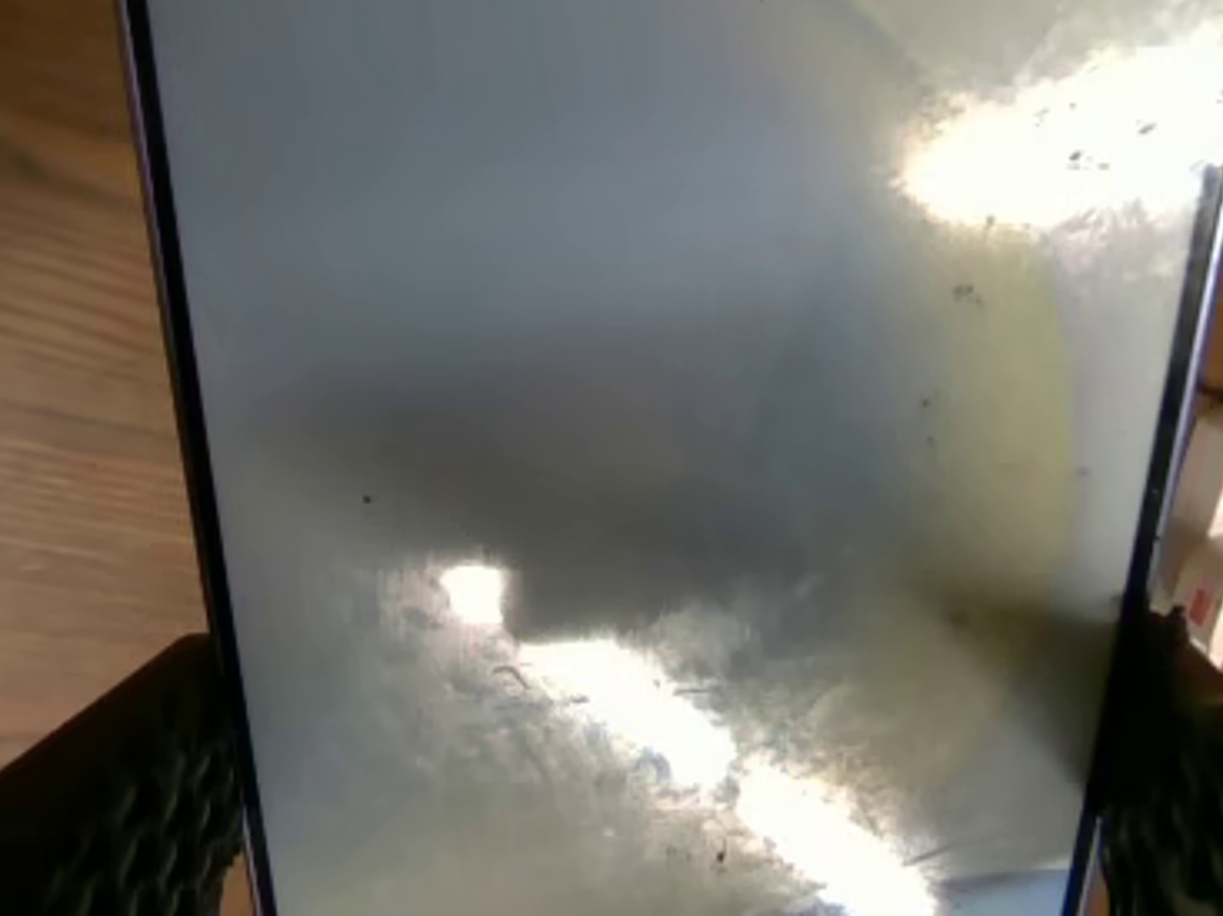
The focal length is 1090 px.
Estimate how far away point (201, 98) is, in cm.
7.0
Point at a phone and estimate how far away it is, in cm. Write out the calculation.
Pixel: (691, 34)
Edges: (164, 316), (1204, 316)
Size in the image = 1204 - 164 = 1040 px
Physical size: about 7.3 cm
Distance from the camera = focal length * physical size / size in the image = 1090 * 7.3 / 1040 = 7.7 cm
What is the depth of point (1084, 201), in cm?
7.3
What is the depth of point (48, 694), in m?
0.31
